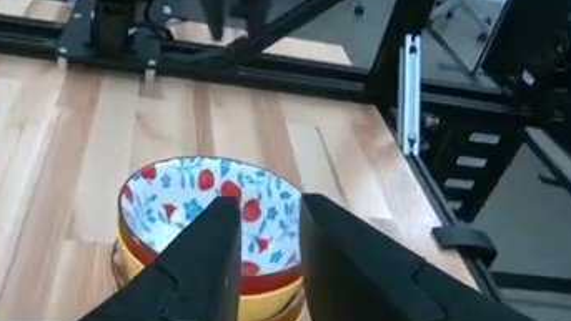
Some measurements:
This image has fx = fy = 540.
The front-to-back separation from pixel 99,113 back to pixel 483,14 is three hundred ten centimetres.
The distance between the lens and pixel 223,100 is sixty-six centimetres.
The scene depth at pixel 45,291 is thirty-eight centimetres.
A straight line from pixel 483,14 to pixel 124,64 would be three hundred forty-nine centimetres long.
